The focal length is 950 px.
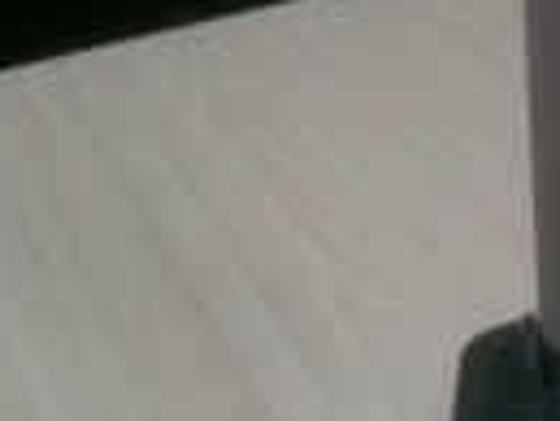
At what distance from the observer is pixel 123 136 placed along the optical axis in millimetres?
540

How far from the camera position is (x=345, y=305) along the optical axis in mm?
417

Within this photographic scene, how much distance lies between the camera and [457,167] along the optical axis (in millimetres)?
486

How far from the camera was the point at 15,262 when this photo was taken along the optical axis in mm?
469

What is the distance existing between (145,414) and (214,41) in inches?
11.39

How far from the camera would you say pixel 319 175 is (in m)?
0.493

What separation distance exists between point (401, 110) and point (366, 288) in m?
0.144

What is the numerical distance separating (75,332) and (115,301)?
0.85 inches

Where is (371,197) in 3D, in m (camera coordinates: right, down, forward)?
(0.046, -0.006, 0.475)

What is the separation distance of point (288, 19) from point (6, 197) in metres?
0.212

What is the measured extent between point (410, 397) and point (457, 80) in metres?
0.240

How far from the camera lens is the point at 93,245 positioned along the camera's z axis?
0.472 meters

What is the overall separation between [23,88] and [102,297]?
0.190 m

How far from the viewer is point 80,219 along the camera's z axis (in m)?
0.488

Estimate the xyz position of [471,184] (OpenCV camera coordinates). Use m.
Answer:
(0.095, -0.014, 0.472)

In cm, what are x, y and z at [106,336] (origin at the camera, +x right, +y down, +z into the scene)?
(-7.0, 5.4, 42.4)

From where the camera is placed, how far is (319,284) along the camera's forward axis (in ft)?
1.410

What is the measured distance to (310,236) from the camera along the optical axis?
1.501ft
